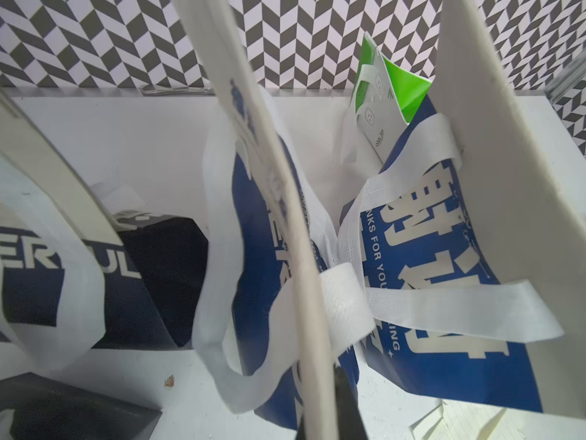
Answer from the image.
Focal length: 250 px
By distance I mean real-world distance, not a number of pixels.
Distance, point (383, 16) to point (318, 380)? 47.0 centimeters
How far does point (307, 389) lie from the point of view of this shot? 6.3 centimeters
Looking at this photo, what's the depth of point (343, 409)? 6.6 centimeters
